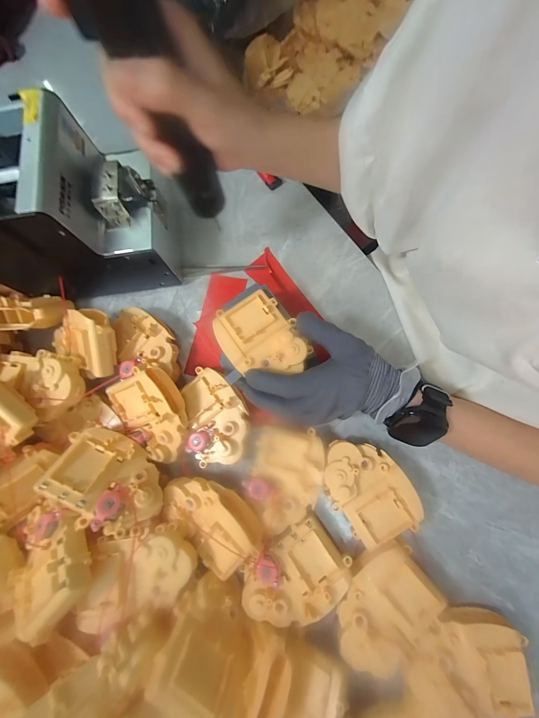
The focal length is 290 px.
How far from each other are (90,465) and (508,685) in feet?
1.307

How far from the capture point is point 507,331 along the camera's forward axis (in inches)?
8.41

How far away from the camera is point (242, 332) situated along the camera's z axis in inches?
11.05

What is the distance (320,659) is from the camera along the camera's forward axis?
245 mm

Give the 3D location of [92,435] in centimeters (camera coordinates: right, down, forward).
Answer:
(-16.9, 7.3, 27.1)

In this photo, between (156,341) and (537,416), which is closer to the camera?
(537,416)

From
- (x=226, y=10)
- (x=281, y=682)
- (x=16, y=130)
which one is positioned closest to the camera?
(x=281, y=682)

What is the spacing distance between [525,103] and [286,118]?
0.152m

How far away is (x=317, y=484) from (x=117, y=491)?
7.13 inches

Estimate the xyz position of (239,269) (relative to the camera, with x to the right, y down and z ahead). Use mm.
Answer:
(-38, -112, 357)

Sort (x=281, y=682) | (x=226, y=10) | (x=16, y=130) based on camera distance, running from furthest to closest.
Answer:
(x=226, y=10)
(x=16, y=130)
(x=281, y=682)

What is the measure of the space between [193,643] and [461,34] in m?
0.450

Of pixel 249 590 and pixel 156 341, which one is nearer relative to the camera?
pixel 249 590

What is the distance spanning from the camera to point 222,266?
1.177 feet

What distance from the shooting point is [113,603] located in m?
0.236

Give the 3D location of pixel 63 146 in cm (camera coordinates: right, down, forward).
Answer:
(-18.9, -19.5, 26.1)

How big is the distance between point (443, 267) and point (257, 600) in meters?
0.333

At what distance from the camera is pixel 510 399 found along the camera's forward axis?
0.249 meters

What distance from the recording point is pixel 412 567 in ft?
0.842

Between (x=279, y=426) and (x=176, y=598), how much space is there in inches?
6.71

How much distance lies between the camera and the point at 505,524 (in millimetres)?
284

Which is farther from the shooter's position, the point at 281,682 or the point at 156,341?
the point at 156,341

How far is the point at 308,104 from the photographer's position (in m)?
0.698
